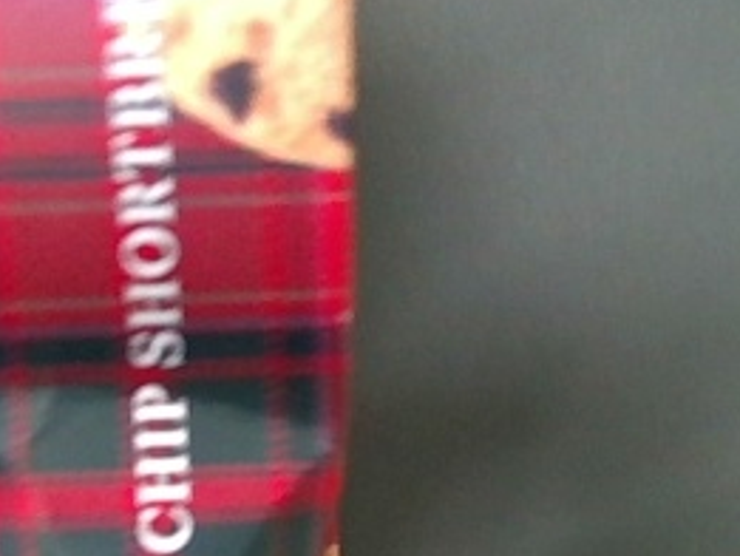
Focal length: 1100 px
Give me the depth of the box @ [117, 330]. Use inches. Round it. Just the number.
3

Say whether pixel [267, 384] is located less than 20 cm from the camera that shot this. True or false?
True.

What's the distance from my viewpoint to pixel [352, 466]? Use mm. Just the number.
188

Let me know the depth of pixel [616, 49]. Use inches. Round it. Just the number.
7

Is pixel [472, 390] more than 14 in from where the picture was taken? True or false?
False.

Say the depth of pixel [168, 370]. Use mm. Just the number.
82

